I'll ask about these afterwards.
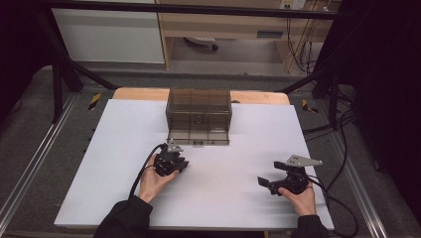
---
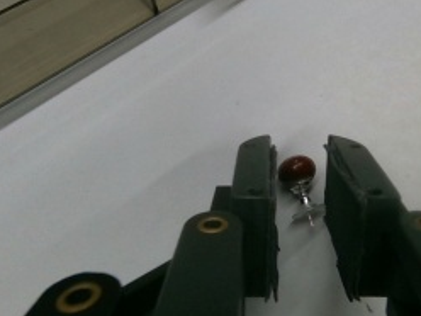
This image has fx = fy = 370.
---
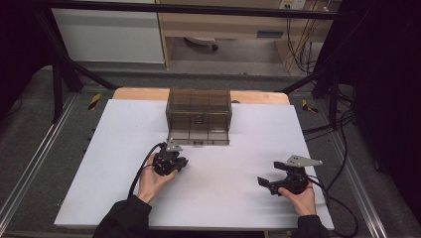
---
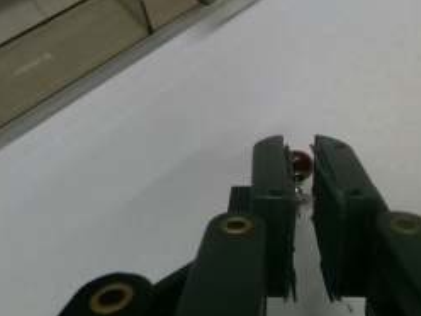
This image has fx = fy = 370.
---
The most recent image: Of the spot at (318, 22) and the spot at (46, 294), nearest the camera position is the spot at (46, 294).
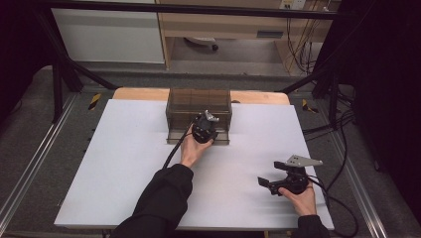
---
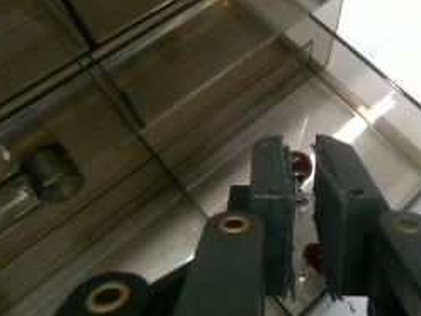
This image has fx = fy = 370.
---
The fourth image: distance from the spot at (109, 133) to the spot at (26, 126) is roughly 3 centimetres
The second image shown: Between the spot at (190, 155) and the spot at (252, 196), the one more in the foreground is the spot at (252, 196).
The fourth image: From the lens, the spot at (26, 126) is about 14 centimetres away.
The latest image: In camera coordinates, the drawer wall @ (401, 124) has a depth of 12 centimetres.
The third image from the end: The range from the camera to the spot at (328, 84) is 14 centimetres.
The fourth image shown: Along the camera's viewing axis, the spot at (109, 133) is 14 centimetres out.
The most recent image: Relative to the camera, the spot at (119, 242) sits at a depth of 13 centimetres.
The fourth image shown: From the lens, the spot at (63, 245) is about 13 centimetres away.
